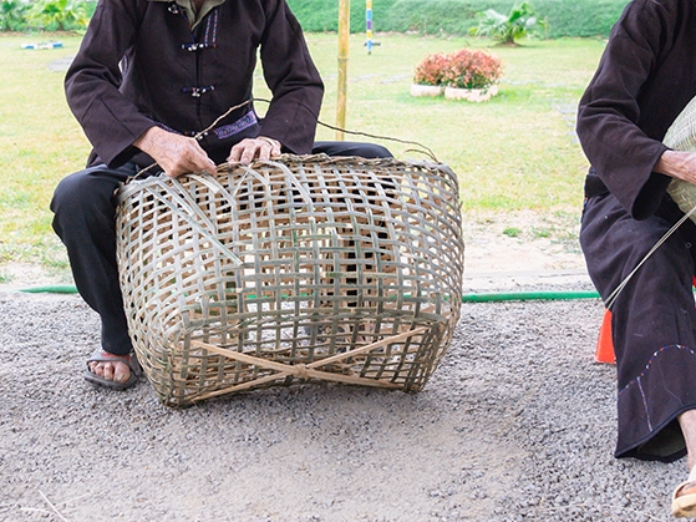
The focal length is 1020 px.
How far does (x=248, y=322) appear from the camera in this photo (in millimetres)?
2059

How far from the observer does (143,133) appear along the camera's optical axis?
2.26 m

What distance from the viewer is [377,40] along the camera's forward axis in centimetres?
1340

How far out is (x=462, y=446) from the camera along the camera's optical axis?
2.14 metres

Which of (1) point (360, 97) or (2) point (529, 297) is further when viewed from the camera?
(1) point (360, 97)

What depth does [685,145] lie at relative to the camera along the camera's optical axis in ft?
6.69

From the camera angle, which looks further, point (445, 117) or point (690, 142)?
point (445, 117)

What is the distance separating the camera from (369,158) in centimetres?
227

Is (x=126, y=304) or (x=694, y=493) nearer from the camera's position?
(x=694, y=493)

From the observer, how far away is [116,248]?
2.30 m

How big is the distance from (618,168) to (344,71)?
2.67 meters

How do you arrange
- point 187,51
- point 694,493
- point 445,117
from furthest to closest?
1. point 445,117
2. point 187,51
3. point 694,493

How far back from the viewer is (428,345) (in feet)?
7.36

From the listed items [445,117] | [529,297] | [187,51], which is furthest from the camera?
[445,117]

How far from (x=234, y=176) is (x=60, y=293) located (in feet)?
4.35

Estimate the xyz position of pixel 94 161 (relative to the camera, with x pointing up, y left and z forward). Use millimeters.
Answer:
(249, 637, 2513)

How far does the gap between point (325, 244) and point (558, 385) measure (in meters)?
0.71

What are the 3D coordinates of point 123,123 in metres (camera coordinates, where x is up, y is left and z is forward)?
(0.31, 0.51, 2.28)

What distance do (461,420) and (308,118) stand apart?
803 millimetres

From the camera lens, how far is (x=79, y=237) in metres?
2.28

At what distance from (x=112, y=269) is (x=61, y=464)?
0.50 meters

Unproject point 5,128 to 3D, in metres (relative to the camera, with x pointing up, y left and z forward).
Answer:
(0.93, 2.41, 7.02)

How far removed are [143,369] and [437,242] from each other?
0.72 metres
